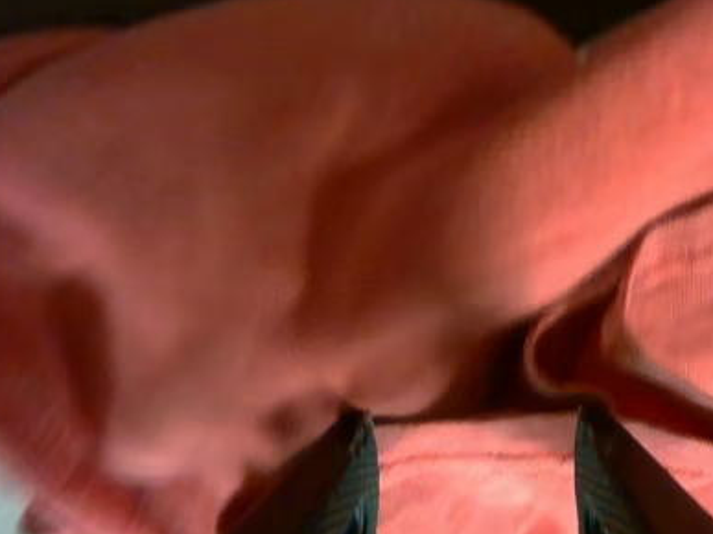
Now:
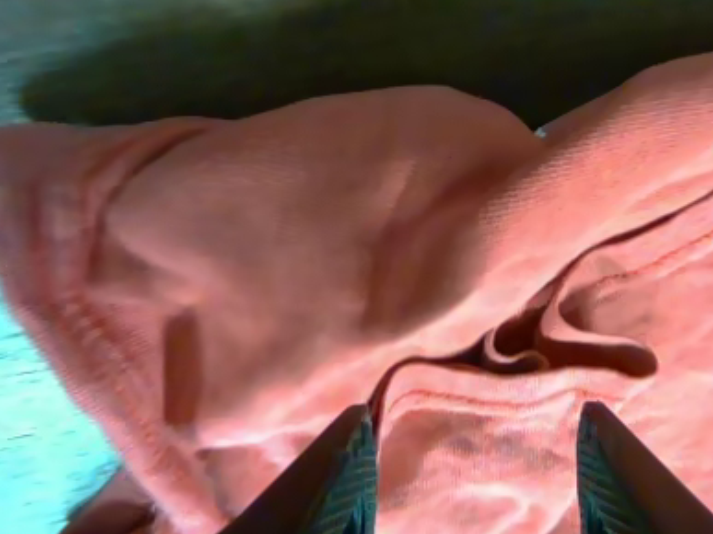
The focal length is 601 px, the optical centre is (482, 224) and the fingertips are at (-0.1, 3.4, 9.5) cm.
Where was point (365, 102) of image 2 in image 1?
[317, 2]
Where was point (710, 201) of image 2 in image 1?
out of view
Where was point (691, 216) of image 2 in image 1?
out of view
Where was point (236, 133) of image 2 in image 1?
[128, 48]
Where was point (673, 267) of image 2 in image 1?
out of view
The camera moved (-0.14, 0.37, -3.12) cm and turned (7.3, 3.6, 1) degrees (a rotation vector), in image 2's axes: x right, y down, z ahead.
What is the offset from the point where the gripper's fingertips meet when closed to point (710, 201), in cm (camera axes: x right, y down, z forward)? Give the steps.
In image 1: out of view, so can't triangulate
Depth by eye ~ 12.9 cm
Right of the camera = (x - centre x) * depth / focal length = (710 - 482) * 12.9 / 601 = 4.9 cm
Down from the camera = (y - centre y) * depth / focal length = (201 - 224) * 12.9 / 601 = -0.5 cm
Offset = (right, down, depth) - fingertips = (4.9, -0.5, 12.9) - (-0.1, 3.4, 9.5) = (5.0, -3.9, 3.4) cm
Between the fingers? no
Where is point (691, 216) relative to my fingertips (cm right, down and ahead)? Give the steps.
In image 1: out of view, so can't triangulate
Depth by eye ~ 13.0 cm
Right of the camera = (x - centre x) * depth / focal length = (691 - 482) * 13.0 / 601 = 4.5 cm
Down from the camera = (y - centre y) * depth / focal length = (216 - 224) * 13.0 / 601 = -0.2 cm
Offset = (right, down, depth) - fingertips = (4.5, -0.2, 13.0) - (-0.1, 3.4, 9.5) = (4.6, -3.6, 3.5) cm
Between the fingers? no
